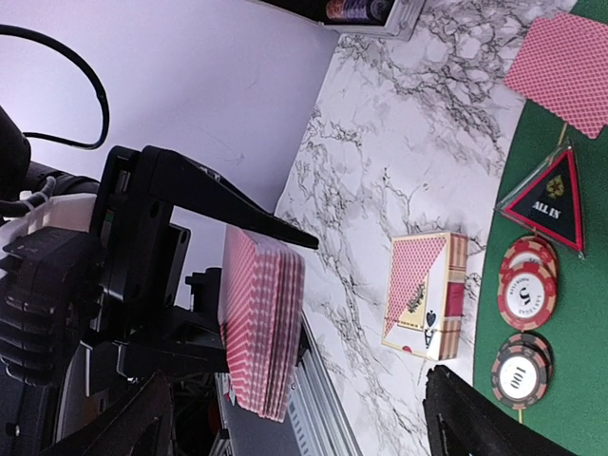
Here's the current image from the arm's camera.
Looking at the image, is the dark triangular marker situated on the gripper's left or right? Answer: With respect to the fingers, the dark triangular marker is located on the right.
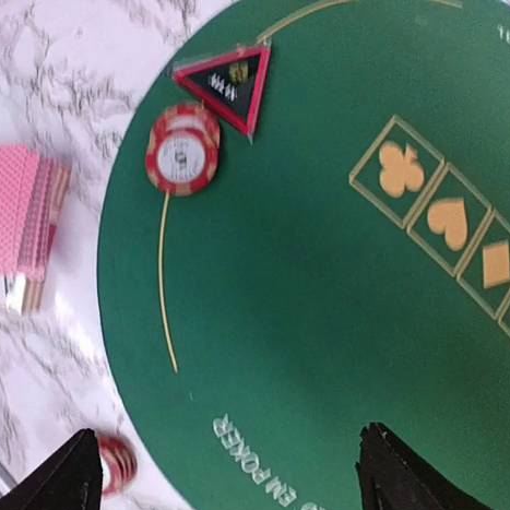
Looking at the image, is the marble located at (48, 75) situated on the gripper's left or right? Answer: With respect to the fingers, the marble located at (48, 75) is located on the left.
